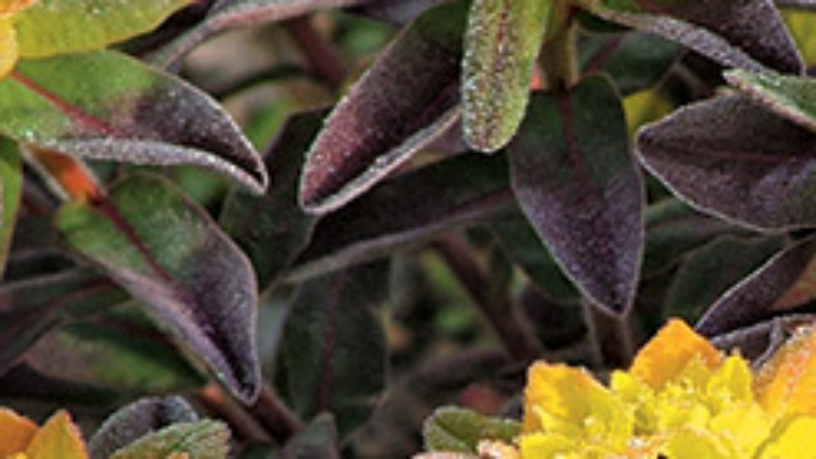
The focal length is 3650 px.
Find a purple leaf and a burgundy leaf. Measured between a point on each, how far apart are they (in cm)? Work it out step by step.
Purple leaf: pixel (761, 166), depth ≈ 61.9 cm
Burgundy leaf: pixel (583, 189), depth ≈ 64.0 cm
Offset in the image plane ≈ 2.9 cm
Depth offset = 64.0 - 61.9 = 2.1 cm
Total distance = sqrt(offset in the image plane^2 + depth offset^2) = sqrt(2.9^2 + 2.1^2) = 3.6 cm
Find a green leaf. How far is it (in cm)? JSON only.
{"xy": [120, 113], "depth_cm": 62.8}
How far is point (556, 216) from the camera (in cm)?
63.5
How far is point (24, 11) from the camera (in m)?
0.628
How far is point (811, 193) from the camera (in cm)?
61.2
